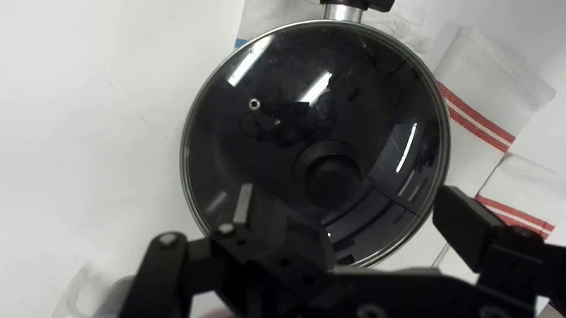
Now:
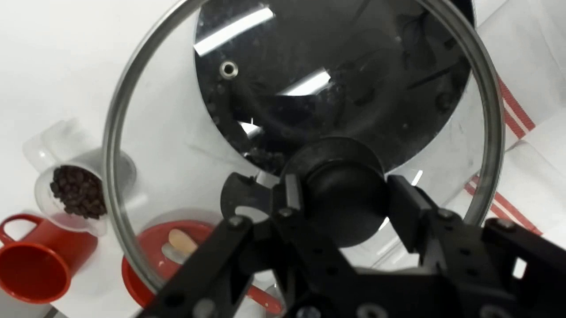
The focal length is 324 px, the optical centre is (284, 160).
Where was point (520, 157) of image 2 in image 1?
[511, 169]
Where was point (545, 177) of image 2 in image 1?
[540, 178]
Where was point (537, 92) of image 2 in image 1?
[508, 109]
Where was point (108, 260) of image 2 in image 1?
out of view
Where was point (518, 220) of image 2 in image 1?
[528, 222]
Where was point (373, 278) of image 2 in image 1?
on the gripper
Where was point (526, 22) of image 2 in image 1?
[479, 55]
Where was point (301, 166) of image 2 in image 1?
moved
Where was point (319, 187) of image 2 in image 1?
moved
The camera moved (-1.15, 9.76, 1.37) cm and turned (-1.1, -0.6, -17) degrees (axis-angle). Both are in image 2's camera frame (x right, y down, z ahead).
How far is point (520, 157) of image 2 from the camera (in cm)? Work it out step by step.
Match in image 1: (511, 169)
Lens distortion: small
Without the rotation = (511, 169) rotated by (1.1, 0.6, 17) degrees = (504, 230)
Parallax in y = 230 - 157 = 73 px
Pixels from centre = 230 - 160 = 70 px
Depth = (focal length * move down - pixels from centre * move ahead) / parallax = (324 * 9.76 - 70 * 1.37) / 73 = (3162.24 - 95.9) / 73 = 3066.34 / 73 = 42.0 cm
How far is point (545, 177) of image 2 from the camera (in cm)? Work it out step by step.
Match in image 1: (540, 178)
Lens distortion: small
Without the rotation = (540, 178) rotated by (1.1, 0.6, 17) degrees = (529, 247)
Parallax in y = 247 - 177 = 70 px
Pixels from centre = 247 - 160 = 87 px
Depth = (focal length * move down - pixels from centre * move ahead) / parallax = (324 * 9.76 - 87 * 1.37) / 70 = (3162.24 - 119.19) / 70 = 3043.05 / 70 = 43.5 cm
